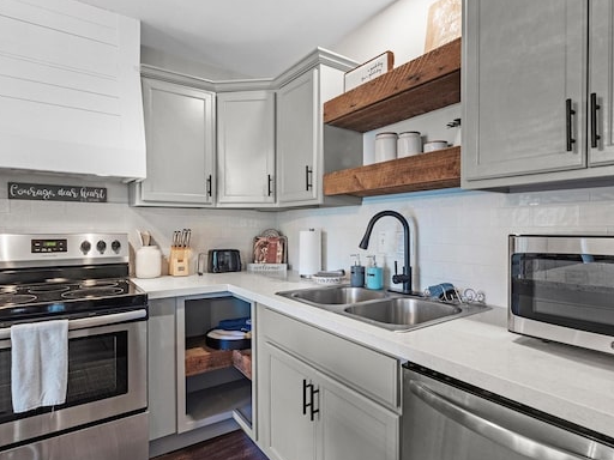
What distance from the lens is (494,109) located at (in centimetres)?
120

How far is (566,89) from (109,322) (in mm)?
2057

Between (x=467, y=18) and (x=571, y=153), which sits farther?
(x=467, y=18)

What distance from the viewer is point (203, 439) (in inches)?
90.9

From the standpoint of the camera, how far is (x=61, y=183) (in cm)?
239

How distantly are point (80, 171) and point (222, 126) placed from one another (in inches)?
35.6

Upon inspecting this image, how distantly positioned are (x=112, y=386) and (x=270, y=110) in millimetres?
1859

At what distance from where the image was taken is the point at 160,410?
2.11 meters

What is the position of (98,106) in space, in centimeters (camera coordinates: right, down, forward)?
(-115, -69, 218)

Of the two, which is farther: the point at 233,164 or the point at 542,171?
the point at 233,164

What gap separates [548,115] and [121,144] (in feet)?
6.96

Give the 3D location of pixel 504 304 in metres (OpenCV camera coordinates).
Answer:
(0.83, 0.32, 1.51)

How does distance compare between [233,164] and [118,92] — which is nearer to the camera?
[118,92]

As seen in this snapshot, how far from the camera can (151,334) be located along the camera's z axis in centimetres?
209

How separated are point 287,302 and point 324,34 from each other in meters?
1.78

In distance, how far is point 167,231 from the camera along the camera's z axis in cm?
272

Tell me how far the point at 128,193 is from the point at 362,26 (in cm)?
186

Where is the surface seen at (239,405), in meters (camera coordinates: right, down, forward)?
(-0.41, 1.10, 2.39)

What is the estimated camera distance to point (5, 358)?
1.68m

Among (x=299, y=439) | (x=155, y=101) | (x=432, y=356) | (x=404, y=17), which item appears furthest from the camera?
(x=155, y=101)

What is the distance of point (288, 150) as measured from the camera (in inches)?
95.6

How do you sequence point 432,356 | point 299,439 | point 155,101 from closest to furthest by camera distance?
point 432,356
point 299,439
point 155,101

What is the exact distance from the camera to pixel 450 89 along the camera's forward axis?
5.15ft
